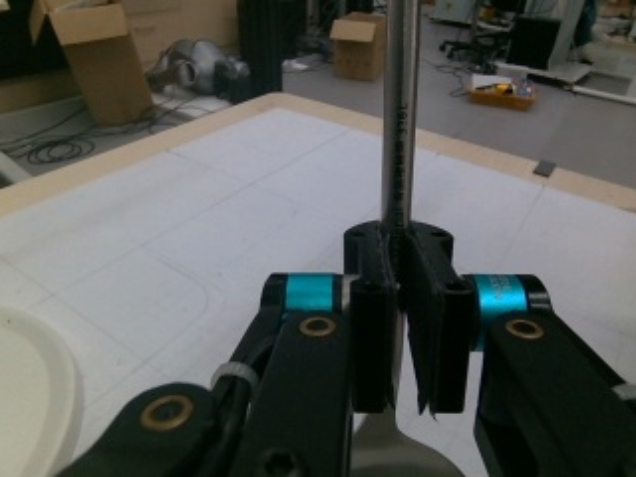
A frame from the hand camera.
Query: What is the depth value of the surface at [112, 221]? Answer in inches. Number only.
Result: 15.5
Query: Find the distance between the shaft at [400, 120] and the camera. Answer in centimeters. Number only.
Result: 9.9
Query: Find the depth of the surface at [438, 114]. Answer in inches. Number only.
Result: 94.5
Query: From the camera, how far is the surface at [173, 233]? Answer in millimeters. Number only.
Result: 380
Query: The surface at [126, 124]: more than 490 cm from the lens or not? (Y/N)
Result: N
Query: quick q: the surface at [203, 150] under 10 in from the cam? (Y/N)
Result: N
